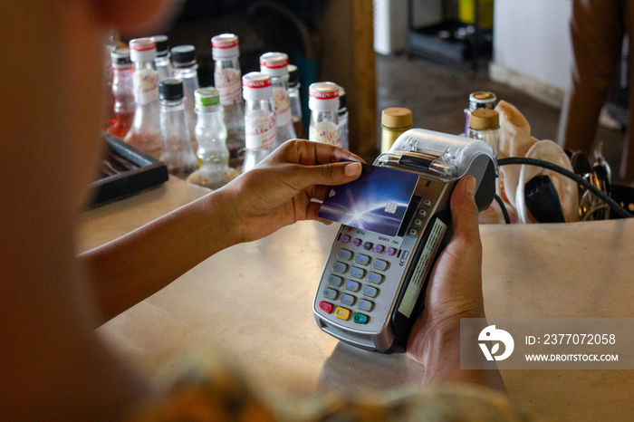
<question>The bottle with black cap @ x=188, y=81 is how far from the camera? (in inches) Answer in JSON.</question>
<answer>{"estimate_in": 48}</answer>
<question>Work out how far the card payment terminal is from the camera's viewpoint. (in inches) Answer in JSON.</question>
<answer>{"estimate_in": 30}</answer>
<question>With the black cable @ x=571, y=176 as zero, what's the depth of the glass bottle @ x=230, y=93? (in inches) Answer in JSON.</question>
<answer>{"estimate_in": 10}</answer>
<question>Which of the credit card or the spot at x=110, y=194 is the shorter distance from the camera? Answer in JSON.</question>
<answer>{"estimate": "credit card"}</answer>
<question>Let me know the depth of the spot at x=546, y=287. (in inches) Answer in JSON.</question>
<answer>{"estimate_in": 33}</answer>
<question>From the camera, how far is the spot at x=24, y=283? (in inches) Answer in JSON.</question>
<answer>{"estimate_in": 19}</answer>
